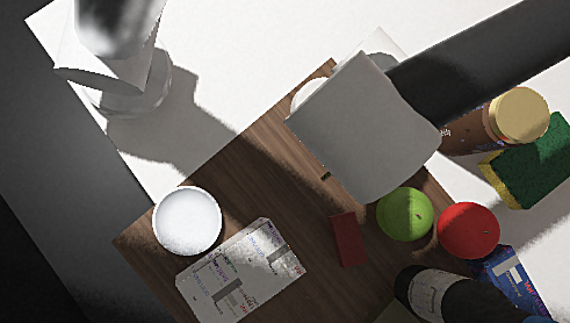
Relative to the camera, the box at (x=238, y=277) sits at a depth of 55.1 cm.
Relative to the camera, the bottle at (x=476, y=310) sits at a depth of 50.6 cm.
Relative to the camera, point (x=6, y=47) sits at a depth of 126.8 cm.
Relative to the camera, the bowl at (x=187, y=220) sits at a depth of 61.0 cm.
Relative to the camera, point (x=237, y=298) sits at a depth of 54.9 cm.
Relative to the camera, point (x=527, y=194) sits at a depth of 67.1 cm.
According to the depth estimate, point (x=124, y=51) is 40.2 cm from the camera.
